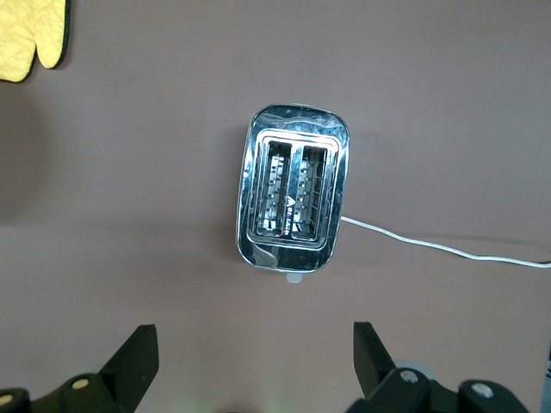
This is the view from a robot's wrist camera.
the spot at <133, 35> observed depth	0.632 m
viewer distance to the spot at <120, 359>	0.119 m
deeper object, the spot at <355, 300> vs the spot at <249, 222>	the spot at <355, 300>
the spot at <282, 176> or the spot at <124, 184> farther away	the spot at <124, 184>
the spot at <528, 310> distance to camera	0.707 m
estimated 3D distance, the spot at <528, 310> to the spot at <249, 222>	0.648 m
